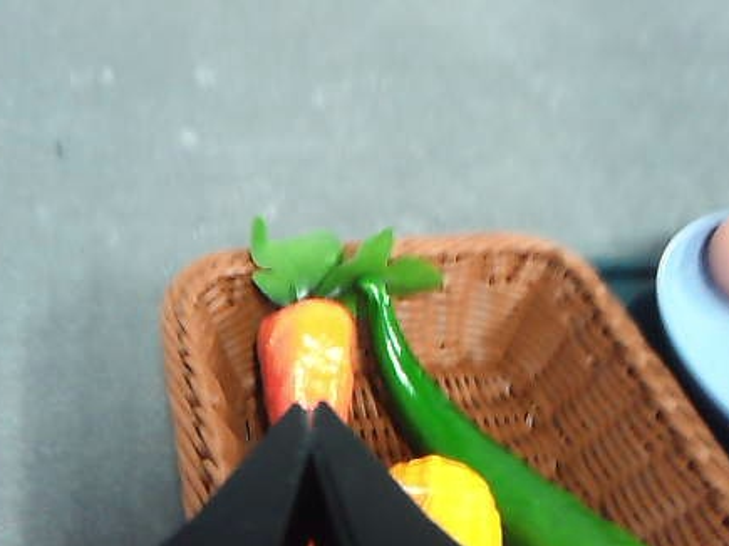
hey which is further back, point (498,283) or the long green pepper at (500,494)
Probably point (498,283).
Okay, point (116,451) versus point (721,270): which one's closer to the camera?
Point (116,451), it seems.
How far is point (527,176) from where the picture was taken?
It's roughly 51.7 cm from the lens.
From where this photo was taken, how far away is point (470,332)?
37.4 cm or so.
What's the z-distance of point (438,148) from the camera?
52.1 cm from the camera.
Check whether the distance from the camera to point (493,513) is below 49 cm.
Yes.
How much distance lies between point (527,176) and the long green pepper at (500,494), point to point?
They're about 26.9 cm apart.
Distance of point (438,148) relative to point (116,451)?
~30.0 cm
